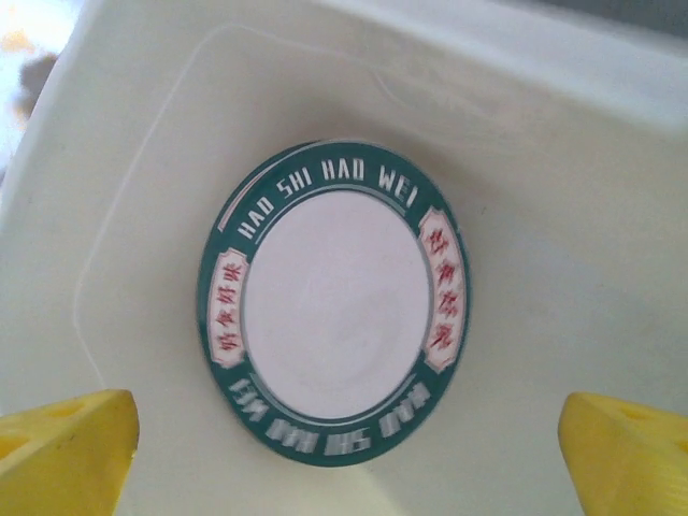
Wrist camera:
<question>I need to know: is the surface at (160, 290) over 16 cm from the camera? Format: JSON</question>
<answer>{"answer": true}</answer>
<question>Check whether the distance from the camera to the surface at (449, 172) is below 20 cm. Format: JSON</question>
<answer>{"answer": false}</answer>
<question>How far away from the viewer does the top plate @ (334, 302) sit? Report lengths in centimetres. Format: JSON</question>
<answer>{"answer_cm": 25.6}</answer>
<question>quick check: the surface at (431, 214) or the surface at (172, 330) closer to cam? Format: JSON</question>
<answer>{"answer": "surface at (431, 214)"}</answer>
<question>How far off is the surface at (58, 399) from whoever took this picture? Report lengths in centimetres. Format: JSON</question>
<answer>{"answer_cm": 20.4}</answer>
